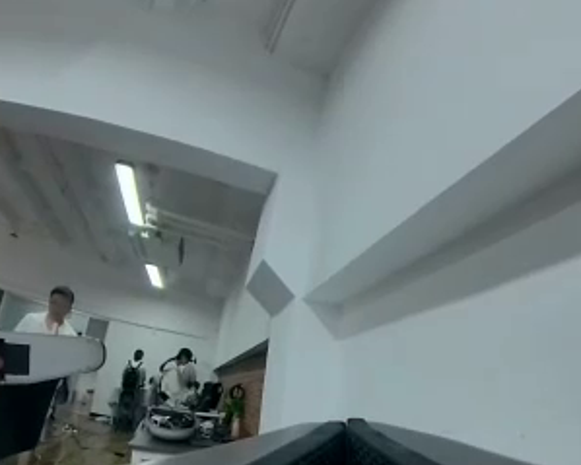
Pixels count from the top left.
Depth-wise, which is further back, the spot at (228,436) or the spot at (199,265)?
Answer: the spot at (199,265)
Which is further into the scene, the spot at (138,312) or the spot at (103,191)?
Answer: the spot at (138,312)
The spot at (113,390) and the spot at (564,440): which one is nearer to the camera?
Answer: the spot at (564,440)
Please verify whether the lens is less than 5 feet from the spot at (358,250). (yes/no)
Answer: yes
